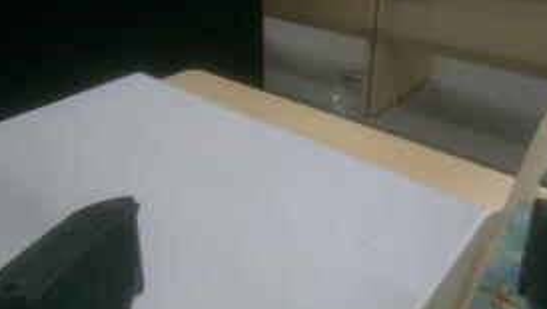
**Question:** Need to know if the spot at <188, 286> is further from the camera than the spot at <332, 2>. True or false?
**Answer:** False.

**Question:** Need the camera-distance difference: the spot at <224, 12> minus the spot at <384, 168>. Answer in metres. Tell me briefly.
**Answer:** 1.08 metres, approximately.

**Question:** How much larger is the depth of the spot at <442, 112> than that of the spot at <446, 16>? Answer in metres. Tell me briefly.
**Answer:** Around 0.41 metres, I think.

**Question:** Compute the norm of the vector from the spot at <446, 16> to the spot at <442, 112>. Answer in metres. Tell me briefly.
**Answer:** Just about 0.53 metres.

